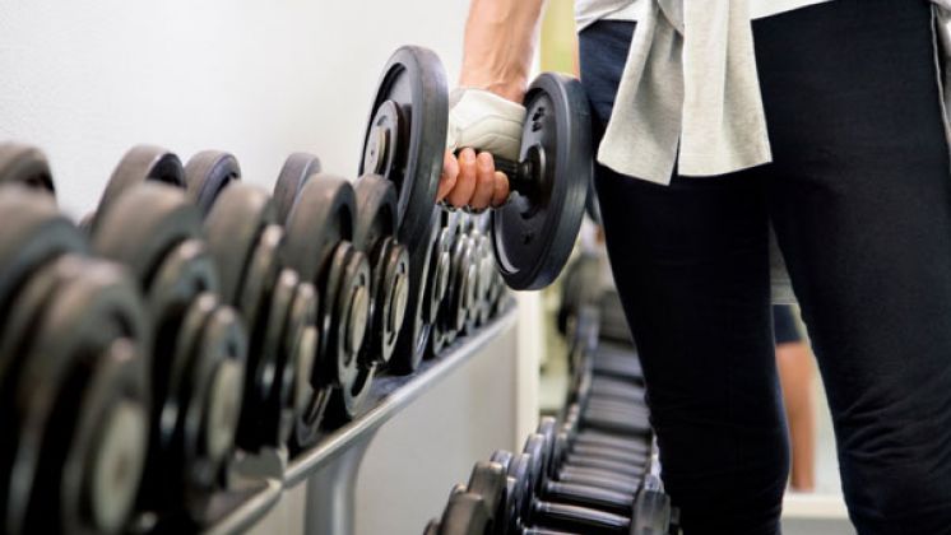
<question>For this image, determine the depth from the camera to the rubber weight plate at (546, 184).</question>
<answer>about 1.582 m</answer>
